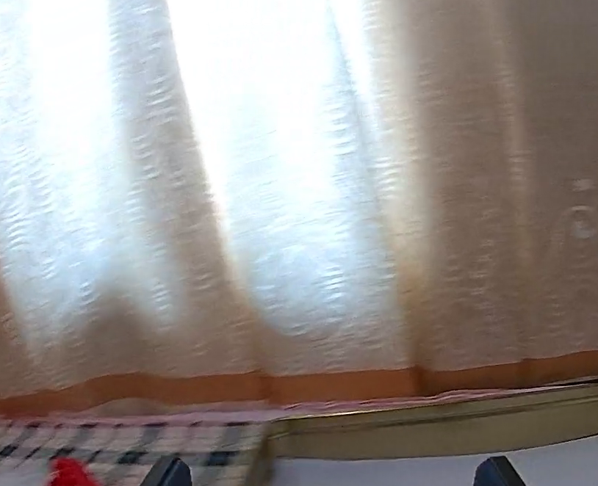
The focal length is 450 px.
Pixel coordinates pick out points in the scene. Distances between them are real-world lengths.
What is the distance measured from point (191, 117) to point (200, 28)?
0.284ft

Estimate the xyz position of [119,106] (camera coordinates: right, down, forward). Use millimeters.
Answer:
(-167, -135, 388)

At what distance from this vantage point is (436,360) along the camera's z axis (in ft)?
1.28

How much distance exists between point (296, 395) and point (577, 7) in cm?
45.7

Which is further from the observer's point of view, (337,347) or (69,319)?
(69,319)

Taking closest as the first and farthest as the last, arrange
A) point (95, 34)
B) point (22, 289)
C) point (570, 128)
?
point (570, 128)
point (95, 34)
point (22, 289)

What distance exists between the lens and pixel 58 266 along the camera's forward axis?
1.437 feet

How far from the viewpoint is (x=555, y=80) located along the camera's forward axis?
0.33m

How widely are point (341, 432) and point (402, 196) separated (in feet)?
0.68

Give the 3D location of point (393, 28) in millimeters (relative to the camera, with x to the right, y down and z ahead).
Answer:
(80, -200, 373)

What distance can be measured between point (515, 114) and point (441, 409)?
0.25 meters

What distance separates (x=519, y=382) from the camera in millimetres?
377

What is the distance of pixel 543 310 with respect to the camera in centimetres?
36.7

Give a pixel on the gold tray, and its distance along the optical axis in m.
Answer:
(473, 415), 0.273 m

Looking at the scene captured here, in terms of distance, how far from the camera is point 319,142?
366 mm

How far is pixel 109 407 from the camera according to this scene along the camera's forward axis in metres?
0.45

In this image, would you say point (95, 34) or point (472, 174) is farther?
point (95, 34)

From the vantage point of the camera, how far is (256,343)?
0.41m
